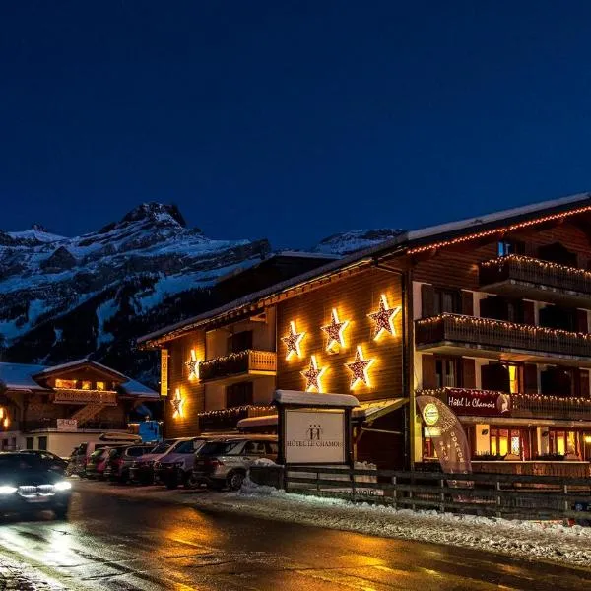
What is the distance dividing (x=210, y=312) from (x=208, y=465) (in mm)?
16918

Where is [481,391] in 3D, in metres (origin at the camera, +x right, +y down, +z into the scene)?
(6.84, 3.54, 31.97)

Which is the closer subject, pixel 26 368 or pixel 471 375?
pixel 471 375

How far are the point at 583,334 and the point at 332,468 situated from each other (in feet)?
52.6

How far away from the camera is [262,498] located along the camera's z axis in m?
24.0

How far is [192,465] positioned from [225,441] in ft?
5.81

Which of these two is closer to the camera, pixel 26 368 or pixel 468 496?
pixel 468 496

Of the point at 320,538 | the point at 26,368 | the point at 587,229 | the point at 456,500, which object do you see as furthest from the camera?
the point at 26,368

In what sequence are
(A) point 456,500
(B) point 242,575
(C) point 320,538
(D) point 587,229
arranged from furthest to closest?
(D) point 587,229, (A) point 456,500, (C) point 320,538, (B) point 242,575

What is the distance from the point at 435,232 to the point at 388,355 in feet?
16.1

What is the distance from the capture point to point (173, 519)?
738 inches

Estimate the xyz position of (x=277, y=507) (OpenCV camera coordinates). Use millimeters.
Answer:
(-451, 5252, 21469)

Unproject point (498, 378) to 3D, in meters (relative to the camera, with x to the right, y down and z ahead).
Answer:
(7.90, 3.23, 33.69)

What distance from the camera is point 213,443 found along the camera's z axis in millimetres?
28797

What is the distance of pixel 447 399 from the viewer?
3066 cm

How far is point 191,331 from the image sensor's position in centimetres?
4769

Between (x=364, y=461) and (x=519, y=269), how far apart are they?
9538mm

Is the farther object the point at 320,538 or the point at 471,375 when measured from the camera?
the point at 471,375

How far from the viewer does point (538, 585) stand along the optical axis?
10828 mm

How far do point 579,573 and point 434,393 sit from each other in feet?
62.6

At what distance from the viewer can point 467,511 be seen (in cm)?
1922

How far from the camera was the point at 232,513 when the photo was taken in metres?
20.4

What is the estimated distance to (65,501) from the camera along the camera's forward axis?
65.8 feet
